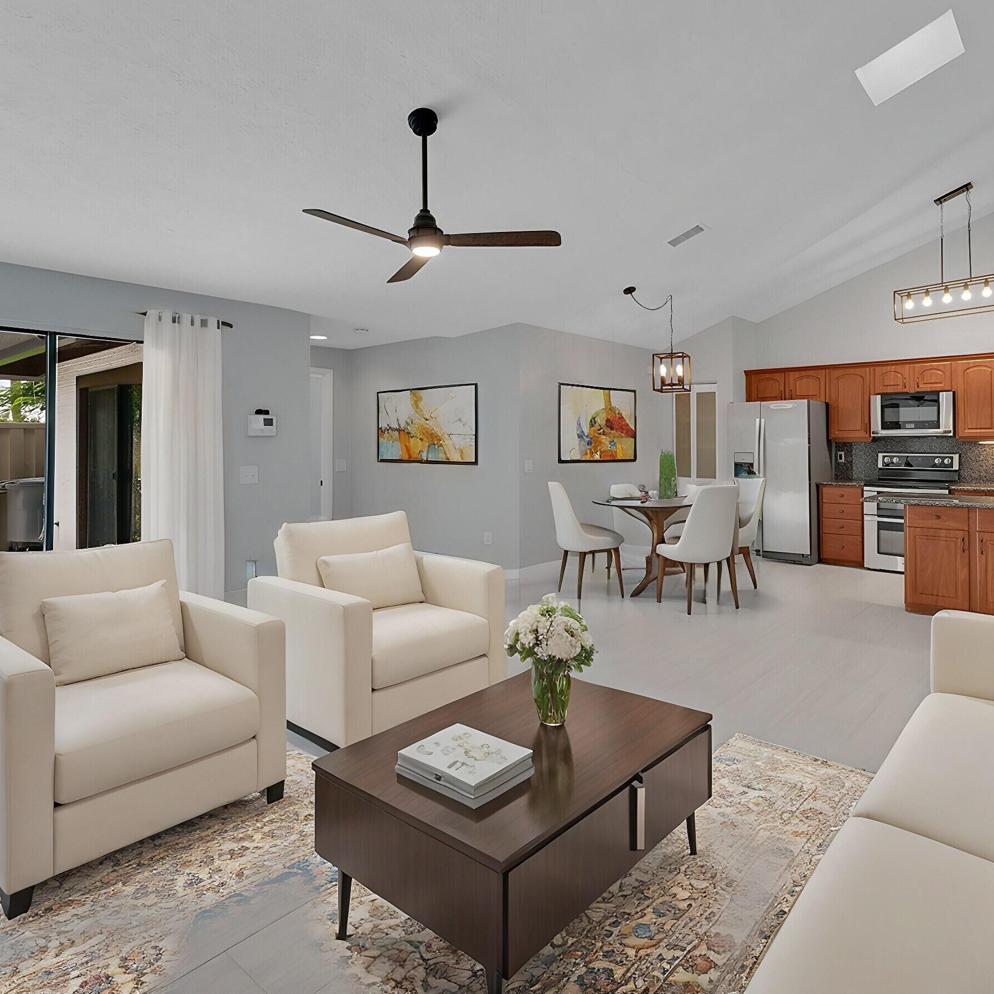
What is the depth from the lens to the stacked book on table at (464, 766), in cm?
175.2
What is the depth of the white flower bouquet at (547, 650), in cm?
202.1
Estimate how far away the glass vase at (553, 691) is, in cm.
204.7
